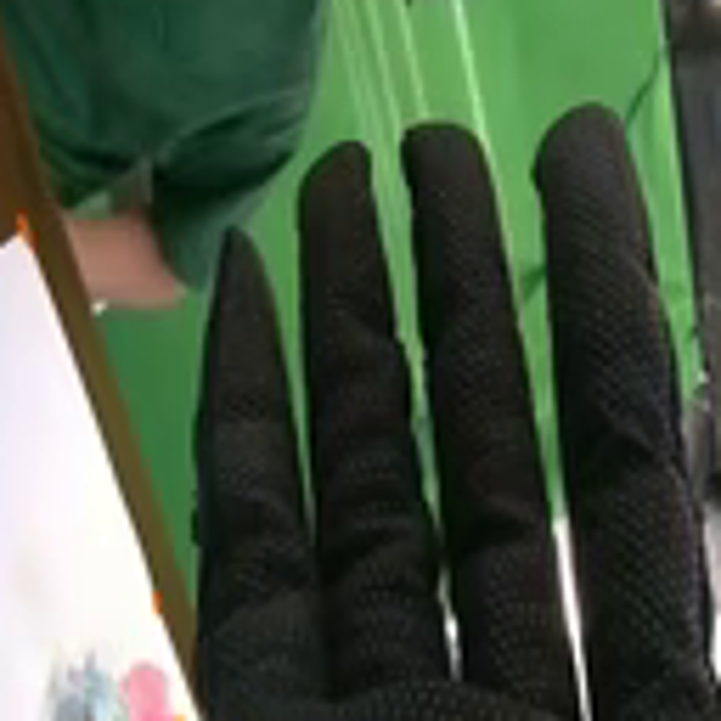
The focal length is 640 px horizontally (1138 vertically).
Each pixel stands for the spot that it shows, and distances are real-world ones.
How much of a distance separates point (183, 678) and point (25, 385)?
158 millimetres

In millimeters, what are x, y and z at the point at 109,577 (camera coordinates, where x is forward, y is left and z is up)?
(390, 144, -71)

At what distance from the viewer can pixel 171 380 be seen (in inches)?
53.80

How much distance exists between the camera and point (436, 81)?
4.730ft

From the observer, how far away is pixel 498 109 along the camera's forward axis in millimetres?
1449

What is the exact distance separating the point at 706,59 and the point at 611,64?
138.7 centimetres

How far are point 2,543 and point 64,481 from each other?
0.221 feet

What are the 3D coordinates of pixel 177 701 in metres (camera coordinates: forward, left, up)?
(0.434, 0.119, -0.127)

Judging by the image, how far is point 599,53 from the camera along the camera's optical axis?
4.765 feet

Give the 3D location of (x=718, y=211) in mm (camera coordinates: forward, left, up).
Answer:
(2614, -1568, 373)

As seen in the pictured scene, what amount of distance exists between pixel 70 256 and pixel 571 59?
4.131 ft

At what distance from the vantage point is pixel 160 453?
137.4 centimetres

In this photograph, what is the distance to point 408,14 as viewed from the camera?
1.423m

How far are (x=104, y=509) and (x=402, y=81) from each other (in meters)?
1.136

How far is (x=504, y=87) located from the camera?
1.446 meters

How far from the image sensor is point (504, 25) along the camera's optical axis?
1.431 meters

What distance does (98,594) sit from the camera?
0.373 meters

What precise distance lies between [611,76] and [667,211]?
0.810 feet
